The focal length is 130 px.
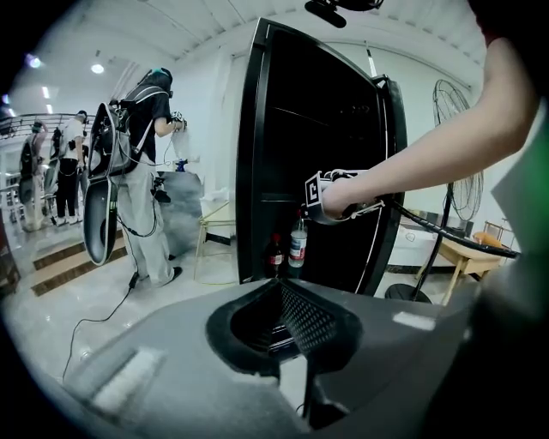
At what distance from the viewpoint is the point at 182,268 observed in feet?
3.012

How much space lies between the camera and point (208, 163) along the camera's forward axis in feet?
4.289

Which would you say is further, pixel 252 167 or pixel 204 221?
pixel 204 221

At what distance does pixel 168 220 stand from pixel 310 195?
125.3 cm

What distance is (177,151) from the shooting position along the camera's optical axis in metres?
1.356

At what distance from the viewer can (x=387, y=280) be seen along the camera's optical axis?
2.823 feet

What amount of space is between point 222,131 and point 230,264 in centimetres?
148.9

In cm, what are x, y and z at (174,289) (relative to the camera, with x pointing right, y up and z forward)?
(-71.9, -51.3, 70.4)

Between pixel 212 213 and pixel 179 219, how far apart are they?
662 millimetres

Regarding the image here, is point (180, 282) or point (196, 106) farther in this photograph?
point (196, 106)

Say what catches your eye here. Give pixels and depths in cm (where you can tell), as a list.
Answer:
- dark bottle (274, 254): 39.9 cm
- black fridge (326, 137)
- standing fan (451, 112)

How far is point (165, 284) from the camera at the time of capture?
713mm

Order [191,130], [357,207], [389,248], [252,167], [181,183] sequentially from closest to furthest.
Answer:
1. [252,167]
2. [357,207]
3. [389,248]
4. [181,183]
5. [191,130]

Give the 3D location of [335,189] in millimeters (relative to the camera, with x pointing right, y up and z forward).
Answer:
(101, 47, 207)

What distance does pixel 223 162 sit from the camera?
54.76 inches

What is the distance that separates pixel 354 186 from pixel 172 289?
1.146m

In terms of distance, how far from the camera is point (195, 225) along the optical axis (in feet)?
4.028

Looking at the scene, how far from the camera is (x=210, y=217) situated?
2.303 feet
